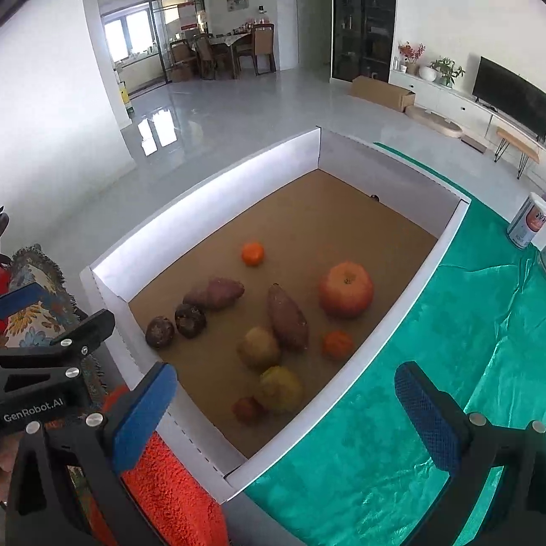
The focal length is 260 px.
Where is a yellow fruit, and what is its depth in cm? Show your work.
Location: (281, 388)
Opposite edges: (258, 384), (302, 397)
Size in pixels = sqrt((302 - 258)^2 + (397 - 384)^2) = 46 px
Physical size ≈ 4.7 cm
Depth = focal length * physical size / size in pixels = 260 * 4.7 / 46 = 26.6 cm
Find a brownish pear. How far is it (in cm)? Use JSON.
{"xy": [259, 347], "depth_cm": 27.3}
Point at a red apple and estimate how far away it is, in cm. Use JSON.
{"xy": [346, 288], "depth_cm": 29.2}
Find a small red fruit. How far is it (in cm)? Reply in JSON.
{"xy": [248, 409], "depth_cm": 24.8}
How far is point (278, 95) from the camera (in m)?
2.218
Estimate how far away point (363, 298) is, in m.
0.292
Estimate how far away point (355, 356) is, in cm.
20.4
